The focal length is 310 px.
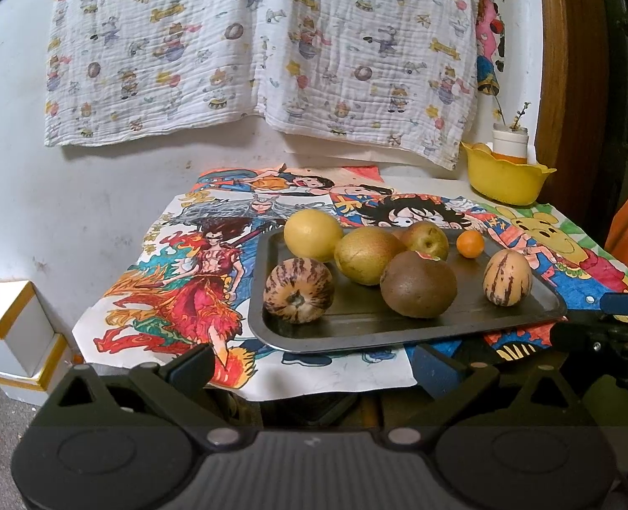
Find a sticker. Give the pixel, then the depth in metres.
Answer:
(429, 256), 0.234 metres

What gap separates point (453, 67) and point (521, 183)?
27.7 cm

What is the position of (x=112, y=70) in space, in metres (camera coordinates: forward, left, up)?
(0.450, 0.412, 0.387)

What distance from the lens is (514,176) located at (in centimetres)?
49.1

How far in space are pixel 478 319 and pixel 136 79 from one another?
696mm

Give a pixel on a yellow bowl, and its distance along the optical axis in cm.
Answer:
(505, 183), 51.4 cm

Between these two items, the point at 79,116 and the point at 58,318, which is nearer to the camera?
the point at 79,116

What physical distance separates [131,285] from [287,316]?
16.5 centimetres

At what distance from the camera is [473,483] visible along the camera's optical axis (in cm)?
3.7

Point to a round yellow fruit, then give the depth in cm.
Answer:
(313, 235), 29.2 cm

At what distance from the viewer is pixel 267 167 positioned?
24.72 inches

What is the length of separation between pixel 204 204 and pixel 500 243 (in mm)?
417

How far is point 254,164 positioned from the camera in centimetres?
62.0

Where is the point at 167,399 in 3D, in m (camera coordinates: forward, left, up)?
(0.070, 0.040, -0.038)

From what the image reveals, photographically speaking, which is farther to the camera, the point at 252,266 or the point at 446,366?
the point at 252,266

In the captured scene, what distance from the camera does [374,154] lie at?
0.627m

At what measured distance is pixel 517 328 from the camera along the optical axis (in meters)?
0.228

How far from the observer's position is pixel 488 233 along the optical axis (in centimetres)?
40.4

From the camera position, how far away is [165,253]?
318 millimetres

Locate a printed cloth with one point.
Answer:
(261, 58)

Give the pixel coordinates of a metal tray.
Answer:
(393, 338)

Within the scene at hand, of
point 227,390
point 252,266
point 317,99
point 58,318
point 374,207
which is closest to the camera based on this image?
point 227,390
